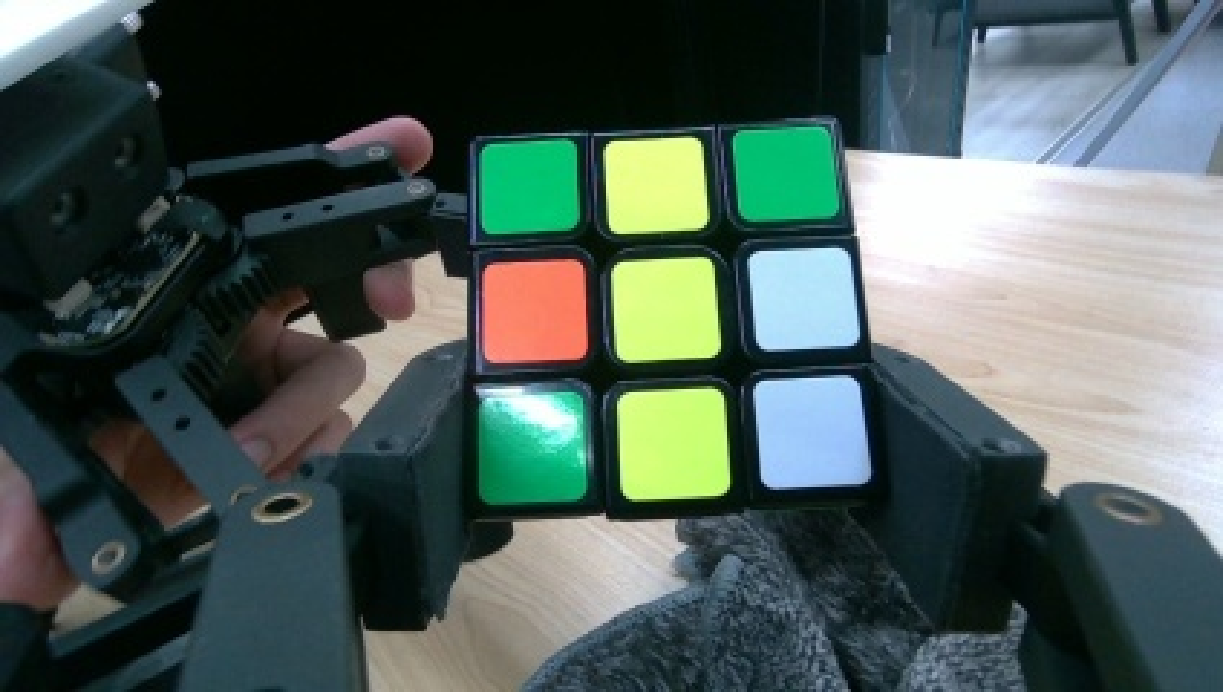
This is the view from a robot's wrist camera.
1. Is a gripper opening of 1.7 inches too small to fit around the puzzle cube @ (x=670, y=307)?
Yes
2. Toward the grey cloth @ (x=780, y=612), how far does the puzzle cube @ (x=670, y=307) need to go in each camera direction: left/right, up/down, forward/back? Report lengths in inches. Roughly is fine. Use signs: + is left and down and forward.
(-1, 3, 2)
